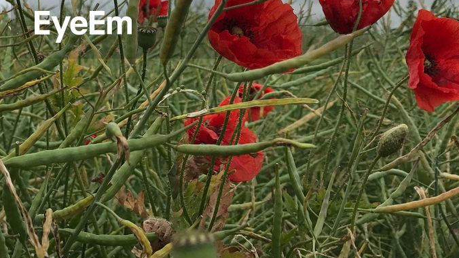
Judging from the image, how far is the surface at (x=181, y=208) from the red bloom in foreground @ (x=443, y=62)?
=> Approx. 19.3 centimetres.
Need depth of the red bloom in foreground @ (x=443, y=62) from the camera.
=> Approx. 56.5 centimetres.
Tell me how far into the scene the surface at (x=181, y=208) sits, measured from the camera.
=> Approx. 51.4 centimetres.
